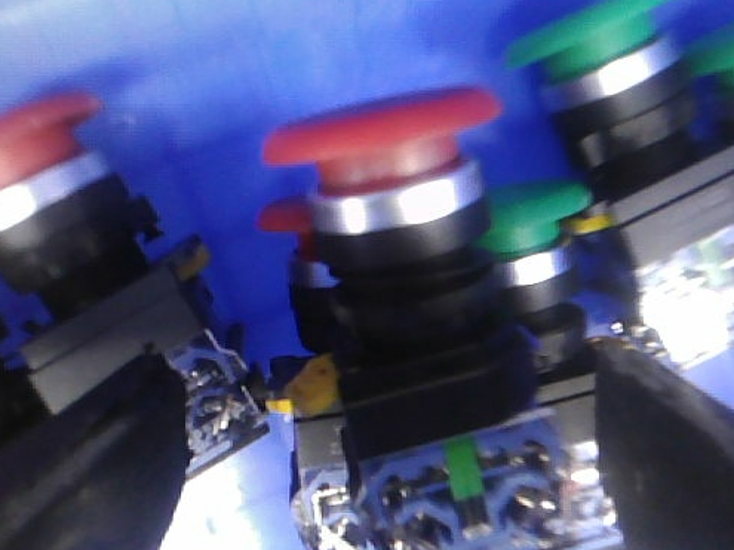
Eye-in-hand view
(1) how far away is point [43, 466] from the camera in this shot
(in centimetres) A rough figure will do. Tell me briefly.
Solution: Maybe 8 centimetres.
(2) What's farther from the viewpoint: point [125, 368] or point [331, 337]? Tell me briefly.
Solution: That's point [331, 337].
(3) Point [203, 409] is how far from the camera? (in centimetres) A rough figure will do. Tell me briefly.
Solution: About 15 centimetres from the camera.
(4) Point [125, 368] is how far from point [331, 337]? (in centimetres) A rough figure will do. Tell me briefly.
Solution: Best guess: 5 centimetres.
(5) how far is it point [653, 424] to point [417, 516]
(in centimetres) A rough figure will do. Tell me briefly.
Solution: Best guess: 4 centimetres.
